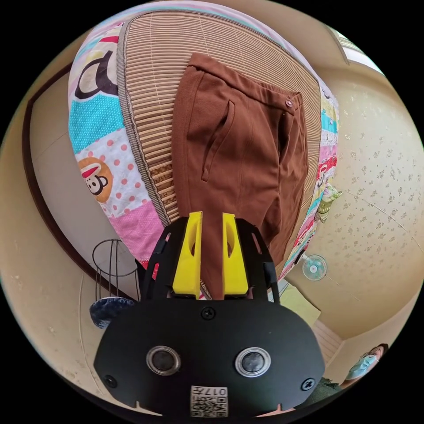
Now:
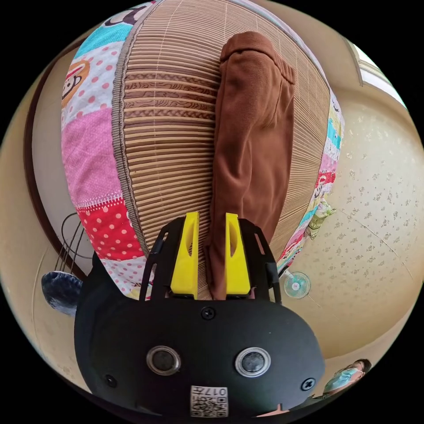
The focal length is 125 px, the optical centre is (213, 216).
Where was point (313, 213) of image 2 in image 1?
[320, 200]
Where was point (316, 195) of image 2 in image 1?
[319, 185]
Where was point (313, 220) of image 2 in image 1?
[321, 205]
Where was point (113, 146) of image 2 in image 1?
[162, 223]
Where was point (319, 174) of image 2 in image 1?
[319, 166]
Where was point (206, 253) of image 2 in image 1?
hidden
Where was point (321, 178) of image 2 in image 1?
[321, 168]
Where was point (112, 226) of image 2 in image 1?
hidden
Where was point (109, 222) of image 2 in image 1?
hidden
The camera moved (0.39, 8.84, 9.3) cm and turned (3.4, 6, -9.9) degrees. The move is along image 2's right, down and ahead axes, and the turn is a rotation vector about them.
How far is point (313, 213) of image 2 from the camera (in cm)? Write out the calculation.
In image 1: (320, 200)
Lens distortion: too large to triangulate
Estimated depth ≈ 89.6 cm
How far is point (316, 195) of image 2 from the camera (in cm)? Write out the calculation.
In image 1: (319, 185)
Lens distortion: too large to triangulate
Estimated depth ≈ 68.1 cm
